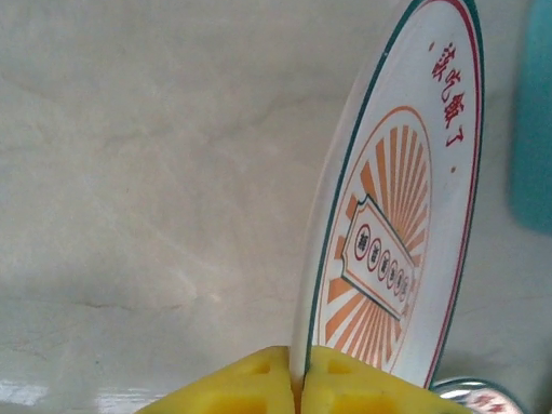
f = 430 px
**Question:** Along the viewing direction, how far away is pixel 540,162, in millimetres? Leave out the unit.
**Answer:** 273

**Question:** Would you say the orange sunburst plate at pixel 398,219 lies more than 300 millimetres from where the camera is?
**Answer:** no

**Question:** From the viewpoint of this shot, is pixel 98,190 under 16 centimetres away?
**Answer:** no

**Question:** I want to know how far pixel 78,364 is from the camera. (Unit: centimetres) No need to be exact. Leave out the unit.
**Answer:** 21

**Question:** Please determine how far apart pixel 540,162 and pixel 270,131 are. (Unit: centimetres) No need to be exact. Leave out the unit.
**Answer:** 18

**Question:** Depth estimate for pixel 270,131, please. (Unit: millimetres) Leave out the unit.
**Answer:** 234

